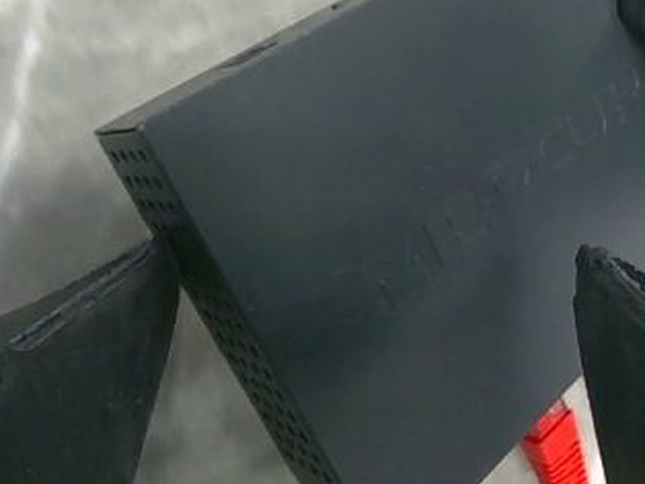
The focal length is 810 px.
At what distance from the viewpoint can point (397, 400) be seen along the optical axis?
155mm

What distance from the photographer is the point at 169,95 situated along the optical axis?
0.144 meters

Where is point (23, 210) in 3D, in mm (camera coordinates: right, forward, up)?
(-51, 145, 6)

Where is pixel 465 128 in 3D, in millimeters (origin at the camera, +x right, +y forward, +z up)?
(29, 161, 23)

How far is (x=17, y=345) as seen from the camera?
9.8 cm

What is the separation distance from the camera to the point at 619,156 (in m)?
0.186

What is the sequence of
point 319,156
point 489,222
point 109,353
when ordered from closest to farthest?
1. point 109,353
2. point 319,156
3. point 489,222

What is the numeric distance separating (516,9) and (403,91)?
0.119 ft

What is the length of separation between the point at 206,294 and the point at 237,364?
0.016 metres

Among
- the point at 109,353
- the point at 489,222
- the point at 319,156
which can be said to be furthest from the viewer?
the point at 489,222

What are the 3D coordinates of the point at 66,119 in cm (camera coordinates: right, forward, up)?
(-4.5, 14.7, 2.2)

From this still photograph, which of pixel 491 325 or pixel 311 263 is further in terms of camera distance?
pixel 491 325

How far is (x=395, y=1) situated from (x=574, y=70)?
51mm

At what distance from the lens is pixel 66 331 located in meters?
0.107

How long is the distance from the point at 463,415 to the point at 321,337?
0.039m

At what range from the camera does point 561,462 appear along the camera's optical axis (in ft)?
0.685

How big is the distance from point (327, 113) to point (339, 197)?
0.015 metres

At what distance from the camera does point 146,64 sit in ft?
0.504

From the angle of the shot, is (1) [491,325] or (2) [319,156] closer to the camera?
(2) [319,156]

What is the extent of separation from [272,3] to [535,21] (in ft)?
0.187

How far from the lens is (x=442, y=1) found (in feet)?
0.512

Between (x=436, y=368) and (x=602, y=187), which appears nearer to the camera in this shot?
(x=436, y=368)

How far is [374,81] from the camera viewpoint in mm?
149
